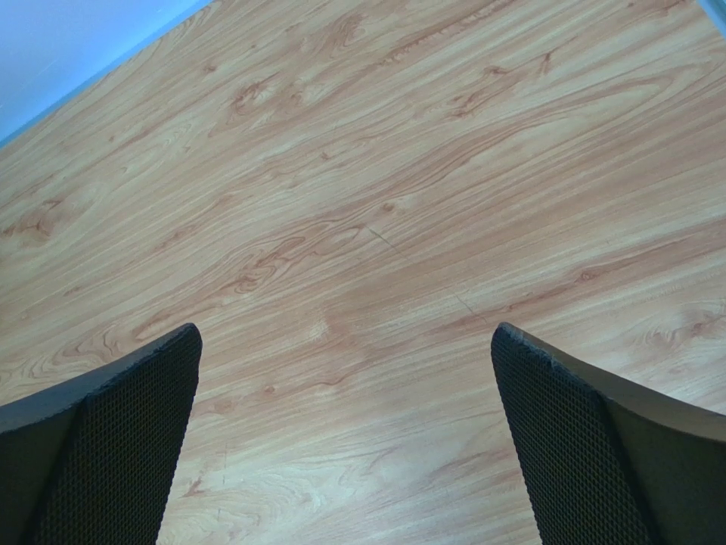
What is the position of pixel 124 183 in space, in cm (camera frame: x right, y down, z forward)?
(-26.7, -10.0, 53.7)

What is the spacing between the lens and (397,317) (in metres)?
0.382

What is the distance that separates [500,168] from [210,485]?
354mm

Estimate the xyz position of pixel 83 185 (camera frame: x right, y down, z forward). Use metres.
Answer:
(-0.330, -0.102, 0.564)

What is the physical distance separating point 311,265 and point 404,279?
0.085 meters

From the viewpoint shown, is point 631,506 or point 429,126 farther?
point 429,126

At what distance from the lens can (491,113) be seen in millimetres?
390

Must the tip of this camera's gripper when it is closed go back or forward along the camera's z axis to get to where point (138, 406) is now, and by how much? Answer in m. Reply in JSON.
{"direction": "back", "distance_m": 0.046}

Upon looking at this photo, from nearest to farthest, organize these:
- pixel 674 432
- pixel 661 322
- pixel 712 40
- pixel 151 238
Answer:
1. pixel 674 432
2. pixel 661 322
3. pixel 712 40
4. pixel 151 238

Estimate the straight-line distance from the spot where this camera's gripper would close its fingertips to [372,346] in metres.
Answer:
0.239

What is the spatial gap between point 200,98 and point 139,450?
49.1cm

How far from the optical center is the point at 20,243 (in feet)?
1.921

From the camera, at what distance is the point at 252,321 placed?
43.2cm

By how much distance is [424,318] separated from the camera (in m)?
0.374

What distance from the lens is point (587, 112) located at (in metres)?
0.362

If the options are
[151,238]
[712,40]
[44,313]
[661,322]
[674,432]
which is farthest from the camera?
[44,313]

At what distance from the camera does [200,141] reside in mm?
507

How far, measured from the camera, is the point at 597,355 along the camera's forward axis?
32.5 cm

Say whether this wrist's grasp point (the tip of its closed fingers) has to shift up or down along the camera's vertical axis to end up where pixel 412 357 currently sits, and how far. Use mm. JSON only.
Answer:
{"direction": "down", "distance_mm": 48}

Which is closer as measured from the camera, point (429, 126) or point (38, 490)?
point (38, 490)

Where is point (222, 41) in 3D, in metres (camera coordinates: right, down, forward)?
(-0.154, -0.253, 0.527)

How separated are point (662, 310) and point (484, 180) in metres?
0.152

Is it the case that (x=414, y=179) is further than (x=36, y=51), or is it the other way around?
(x=36, y=51)

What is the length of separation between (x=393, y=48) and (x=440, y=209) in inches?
6.48

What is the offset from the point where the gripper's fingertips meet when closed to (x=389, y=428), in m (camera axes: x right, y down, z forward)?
(0.024, 0.100, 0.217)

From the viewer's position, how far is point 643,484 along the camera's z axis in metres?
0.073

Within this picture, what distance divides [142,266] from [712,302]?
487 millimetres
